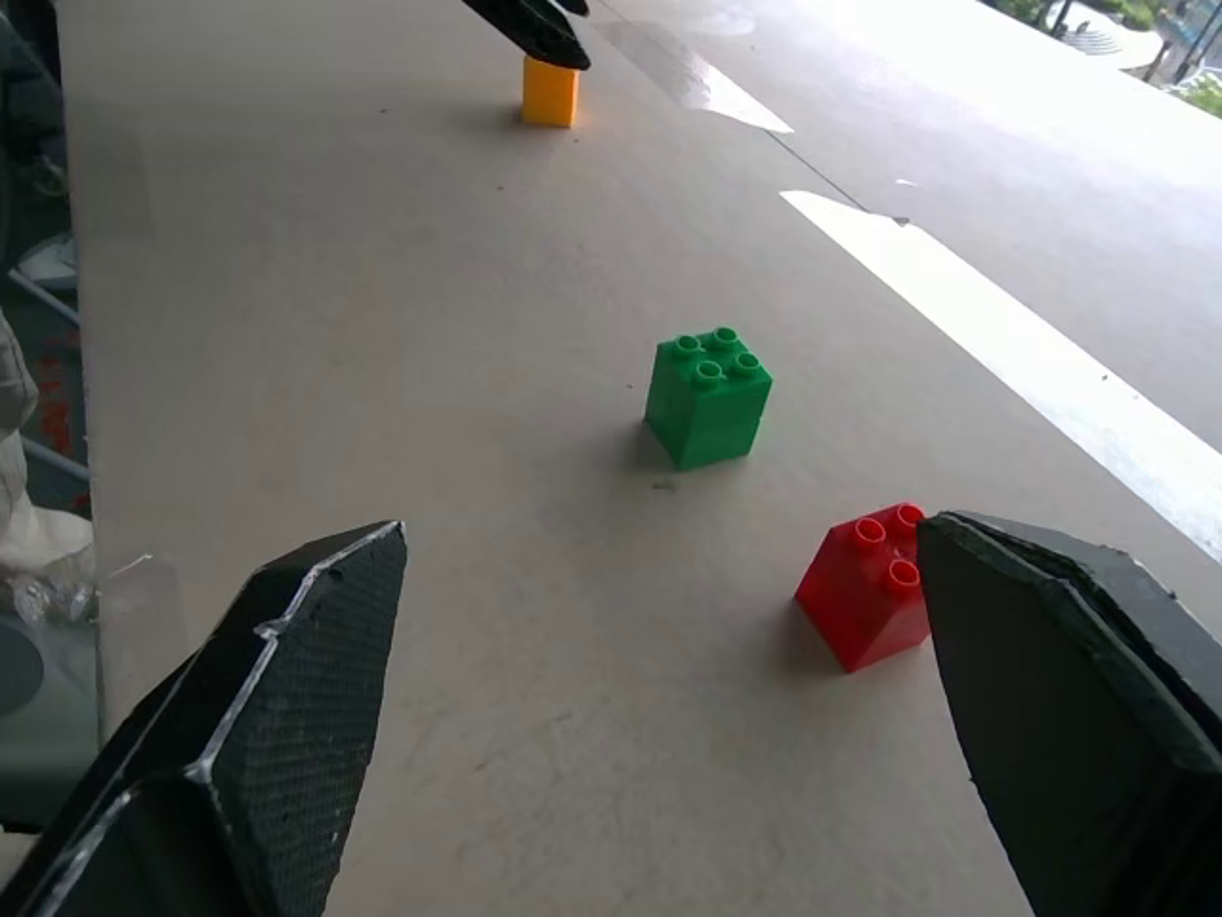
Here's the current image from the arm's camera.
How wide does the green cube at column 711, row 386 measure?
The green cube at column 711, row 386: about 4.8 cm.

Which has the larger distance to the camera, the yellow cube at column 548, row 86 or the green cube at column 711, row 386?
The yellow cube, I'd say.

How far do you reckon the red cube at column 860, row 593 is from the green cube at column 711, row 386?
8.3 cm or so.

